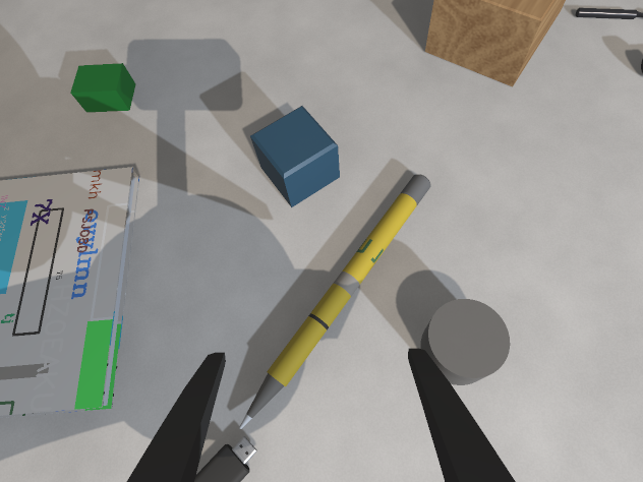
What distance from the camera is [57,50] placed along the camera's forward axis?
296 mm

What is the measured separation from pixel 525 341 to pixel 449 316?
44 mm

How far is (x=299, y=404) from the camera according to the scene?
0.633 ft

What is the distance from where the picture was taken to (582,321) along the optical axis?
19.9 cm

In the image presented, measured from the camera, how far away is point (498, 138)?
0.24 m

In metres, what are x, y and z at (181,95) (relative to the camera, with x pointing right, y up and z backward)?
(-0.086, 0.089, -0.271)

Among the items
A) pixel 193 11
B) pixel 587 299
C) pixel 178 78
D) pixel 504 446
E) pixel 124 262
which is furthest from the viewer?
pixel 193 11

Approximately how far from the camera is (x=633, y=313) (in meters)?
0.20

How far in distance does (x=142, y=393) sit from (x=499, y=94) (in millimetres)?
244

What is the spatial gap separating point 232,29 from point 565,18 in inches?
8.26

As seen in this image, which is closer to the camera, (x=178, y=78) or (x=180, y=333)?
(x=180, y=333)

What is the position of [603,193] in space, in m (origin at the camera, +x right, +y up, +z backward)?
(0.142, 0.024, -0.224)

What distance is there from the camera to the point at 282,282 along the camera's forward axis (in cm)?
21.7

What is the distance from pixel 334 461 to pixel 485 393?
0.230 feet

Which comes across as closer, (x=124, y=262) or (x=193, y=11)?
(x=124, y=262)

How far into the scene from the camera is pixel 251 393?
19.6cm

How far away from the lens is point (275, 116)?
25.9cm

